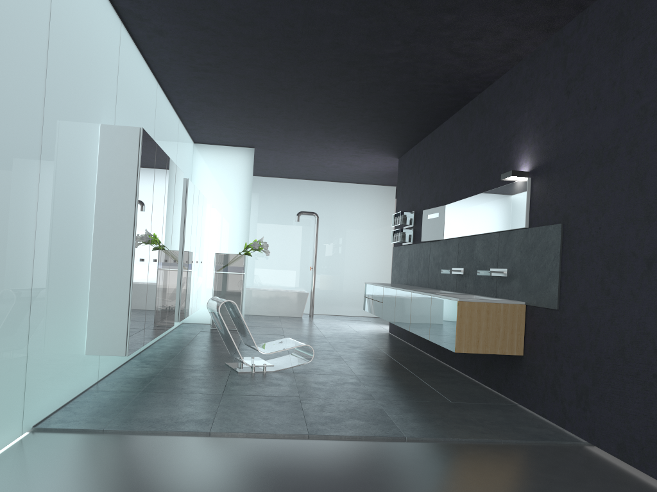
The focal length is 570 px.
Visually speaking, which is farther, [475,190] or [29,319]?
[475,190]

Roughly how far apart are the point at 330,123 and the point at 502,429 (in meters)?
6.26

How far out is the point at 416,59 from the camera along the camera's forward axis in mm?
6561

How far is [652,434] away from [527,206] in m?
2.71

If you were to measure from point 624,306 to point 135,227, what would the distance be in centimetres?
432

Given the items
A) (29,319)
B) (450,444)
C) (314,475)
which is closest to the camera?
(314,475)

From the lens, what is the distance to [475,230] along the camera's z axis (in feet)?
24.3

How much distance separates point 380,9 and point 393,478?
4.13 meters

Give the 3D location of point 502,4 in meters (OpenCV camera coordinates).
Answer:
(1.57, -2.29, 5.14)

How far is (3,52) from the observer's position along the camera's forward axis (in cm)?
345

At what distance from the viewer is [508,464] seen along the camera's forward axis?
409 centimetres

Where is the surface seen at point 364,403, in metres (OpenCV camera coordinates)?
(0.36, 1.44, 5.64)

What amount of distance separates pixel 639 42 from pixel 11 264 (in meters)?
4.80

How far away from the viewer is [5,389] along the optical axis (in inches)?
148

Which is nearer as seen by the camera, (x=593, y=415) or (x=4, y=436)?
(x=4, y=436)

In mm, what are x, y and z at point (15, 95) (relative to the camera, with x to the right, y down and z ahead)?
(-2008, -1049, 3651)

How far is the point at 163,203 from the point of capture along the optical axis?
678 centimetres

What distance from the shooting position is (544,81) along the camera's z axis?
5839 mm

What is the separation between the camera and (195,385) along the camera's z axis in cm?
597

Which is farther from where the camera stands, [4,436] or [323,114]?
[323,114]

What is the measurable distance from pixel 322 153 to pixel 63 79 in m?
8.09

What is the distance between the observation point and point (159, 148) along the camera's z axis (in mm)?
6355

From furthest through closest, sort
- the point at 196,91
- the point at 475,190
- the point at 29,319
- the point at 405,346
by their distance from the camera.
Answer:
the point at 405,346 > the point at 196,91 > the point at 475,190 > the point at 29,319
